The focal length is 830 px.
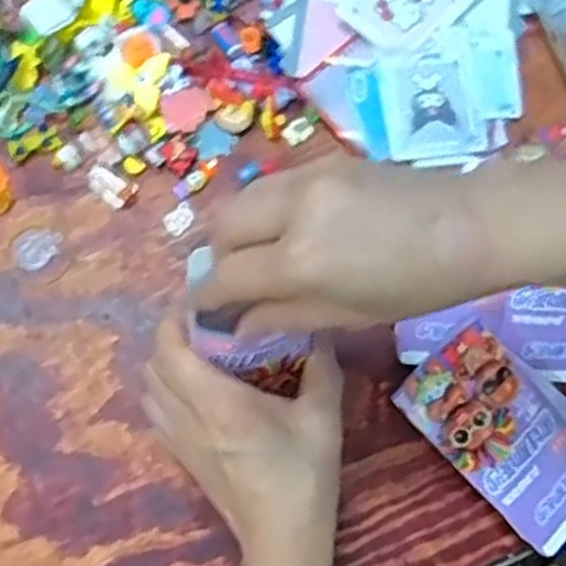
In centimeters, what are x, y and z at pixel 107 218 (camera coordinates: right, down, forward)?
(-11.2, -4.1, 52.3)

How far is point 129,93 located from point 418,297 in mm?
287

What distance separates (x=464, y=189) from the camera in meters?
0.337

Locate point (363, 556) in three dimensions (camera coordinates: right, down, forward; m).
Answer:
(0.044, 0.151, 0.463)

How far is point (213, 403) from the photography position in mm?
393

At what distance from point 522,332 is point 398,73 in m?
0.188

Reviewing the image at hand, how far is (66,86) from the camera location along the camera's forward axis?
534 millimetres

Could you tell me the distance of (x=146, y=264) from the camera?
1.673 ft

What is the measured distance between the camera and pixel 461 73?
1.814ft

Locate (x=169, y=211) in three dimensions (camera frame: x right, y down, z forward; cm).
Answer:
(-7.2, -4.5, 52.4)

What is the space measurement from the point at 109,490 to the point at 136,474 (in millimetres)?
18

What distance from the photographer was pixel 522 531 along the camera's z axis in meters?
0.456

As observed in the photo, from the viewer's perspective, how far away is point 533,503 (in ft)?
1.500

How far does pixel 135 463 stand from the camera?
0.476 m

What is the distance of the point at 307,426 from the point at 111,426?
0.444 feet

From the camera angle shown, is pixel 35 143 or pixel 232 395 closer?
pixel 232 395

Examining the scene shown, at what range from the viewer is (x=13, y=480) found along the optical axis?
469mm

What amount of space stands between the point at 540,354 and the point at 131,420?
24.2cm

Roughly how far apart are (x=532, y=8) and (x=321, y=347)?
0.299 m
